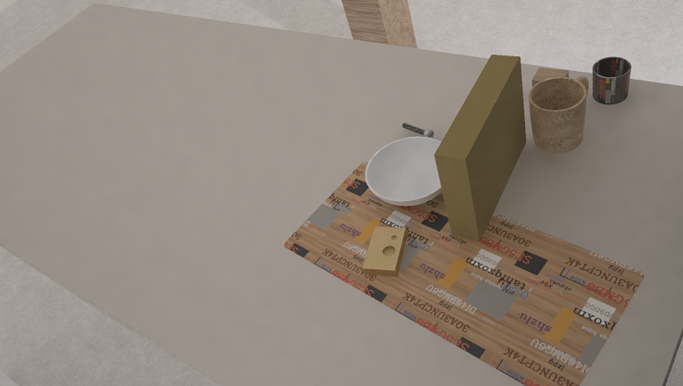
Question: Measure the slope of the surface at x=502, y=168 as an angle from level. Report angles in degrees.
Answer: 90 deg

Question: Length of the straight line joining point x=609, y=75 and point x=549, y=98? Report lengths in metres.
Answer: 0.136 meters

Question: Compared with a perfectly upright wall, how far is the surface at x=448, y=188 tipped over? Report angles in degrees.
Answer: 0 deg

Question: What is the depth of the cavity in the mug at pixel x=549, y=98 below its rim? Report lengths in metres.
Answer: 0.088 meters

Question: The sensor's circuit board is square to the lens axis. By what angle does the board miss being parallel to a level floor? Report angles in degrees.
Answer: 46 deg

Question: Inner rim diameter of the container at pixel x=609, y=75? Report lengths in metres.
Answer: 0.052 meters

